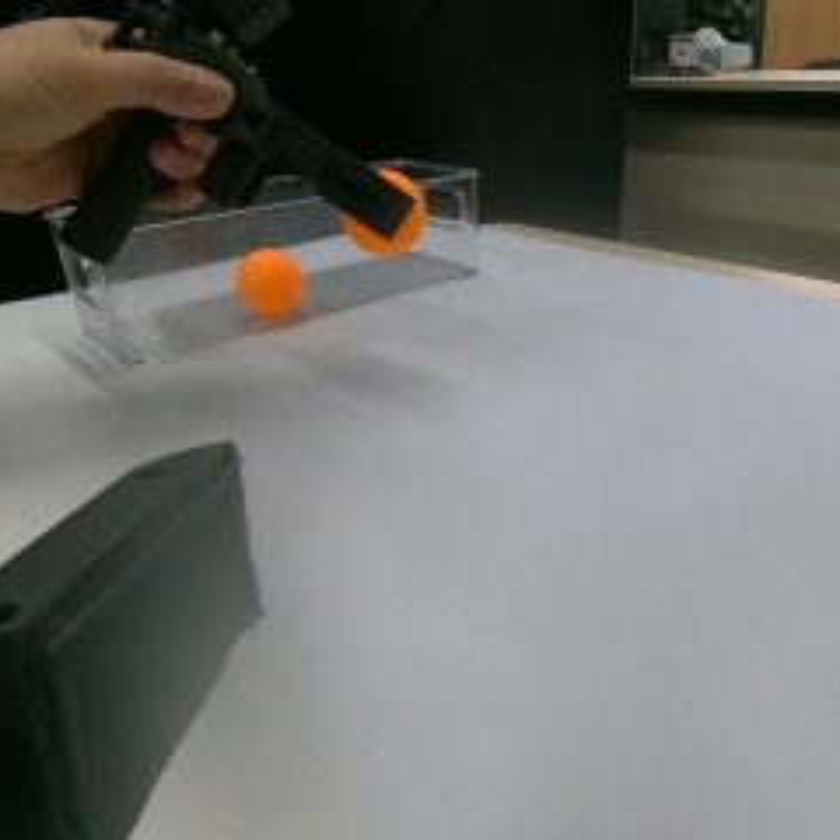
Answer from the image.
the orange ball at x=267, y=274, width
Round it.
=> ~4 cm.
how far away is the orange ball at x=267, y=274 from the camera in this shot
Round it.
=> ~44 cm.
